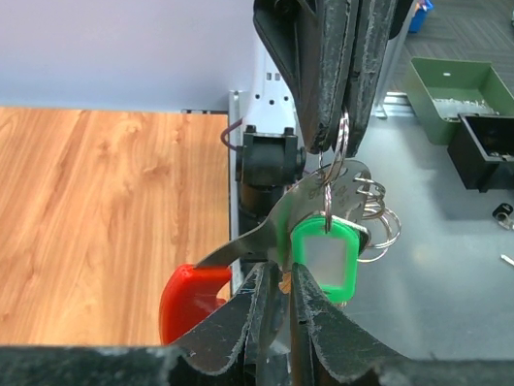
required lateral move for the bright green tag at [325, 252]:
Right.
